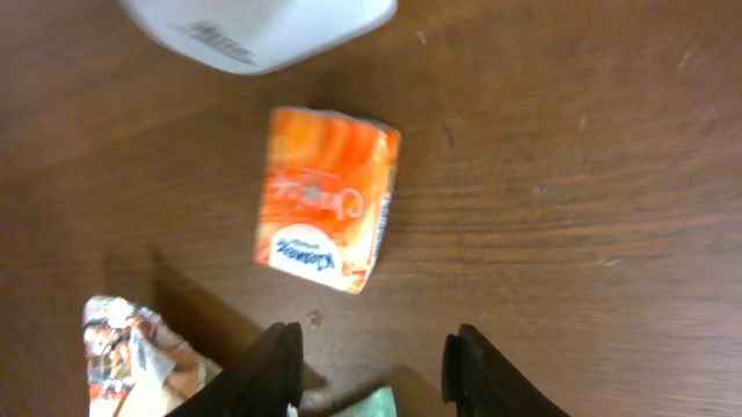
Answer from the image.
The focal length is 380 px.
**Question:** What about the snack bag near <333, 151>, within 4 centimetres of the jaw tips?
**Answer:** no

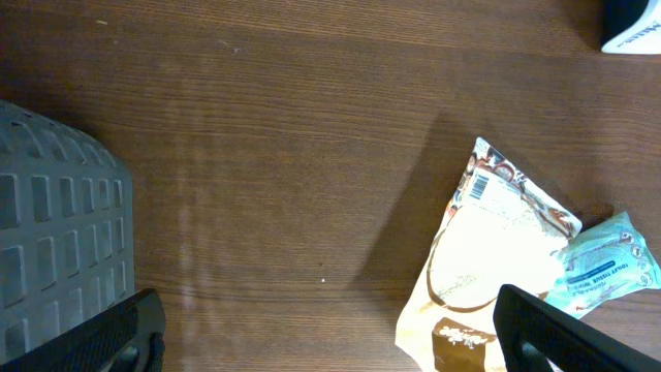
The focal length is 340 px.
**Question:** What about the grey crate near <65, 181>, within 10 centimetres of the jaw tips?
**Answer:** no

